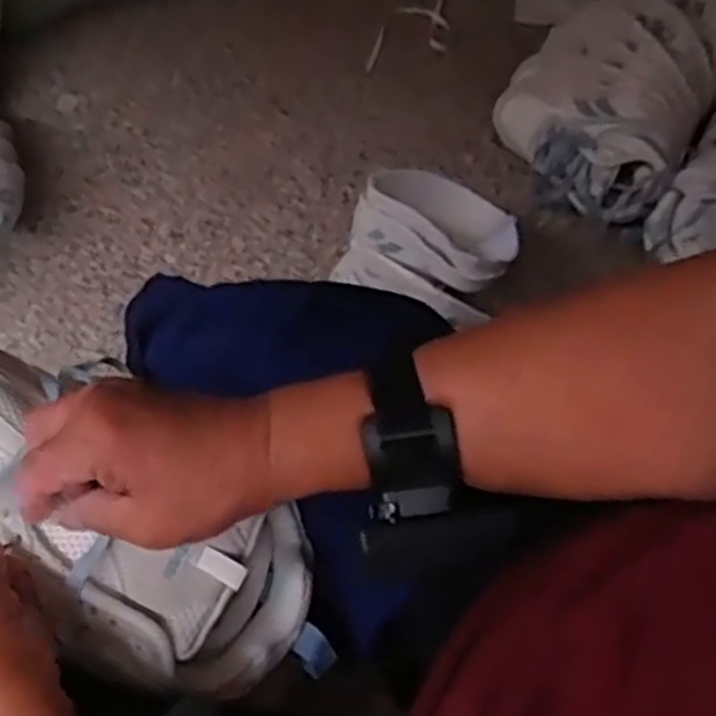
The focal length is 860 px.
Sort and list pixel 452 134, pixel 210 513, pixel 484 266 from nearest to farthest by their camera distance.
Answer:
pixel 210 513
pixel 484 266
pixel 452 134

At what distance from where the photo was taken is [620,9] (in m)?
1.084

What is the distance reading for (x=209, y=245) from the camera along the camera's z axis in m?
1.040

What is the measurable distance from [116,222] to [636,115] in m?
0.617

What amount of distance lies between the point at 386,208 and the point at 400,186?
58mm

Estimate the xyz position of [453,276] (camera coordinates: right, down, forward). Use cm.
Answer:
(8.9, -7.9, 84.9)

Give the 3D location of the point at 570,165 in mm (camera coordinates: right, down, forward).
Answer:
(239, -222, 1031)

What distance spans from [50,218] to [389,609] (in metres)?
0.786

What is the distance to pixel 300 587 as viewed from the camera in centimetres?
42.0

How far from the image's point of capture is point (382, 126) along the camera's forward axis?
3.788 feet

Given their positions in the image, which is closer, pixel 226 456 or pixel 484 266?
pixel 226 456

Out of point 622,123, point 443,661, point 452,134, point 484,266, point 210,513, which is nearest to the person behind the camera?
point 210,513

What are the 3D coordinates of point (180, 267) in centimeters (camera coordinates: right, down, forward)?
(-21.8, -11.0, 102.2)

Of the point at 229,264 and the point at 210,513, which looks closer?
the point at 210,513

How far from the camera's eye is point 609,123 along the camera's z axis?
100.3 cm

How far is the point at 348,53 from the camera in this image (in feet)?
3.993

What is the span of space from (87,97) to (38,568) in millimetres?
932

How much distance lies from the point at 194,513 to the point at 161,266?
2.392 feet

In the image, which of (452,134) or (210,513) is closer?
(210,513)

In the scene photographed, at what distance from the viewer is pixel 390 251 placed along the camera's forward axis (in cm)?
91.2

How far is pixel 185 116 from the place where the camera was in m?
1.135

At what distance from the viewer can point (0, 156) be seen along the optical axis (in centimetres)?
96.1

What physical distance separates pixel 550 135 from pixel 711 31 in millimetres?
219
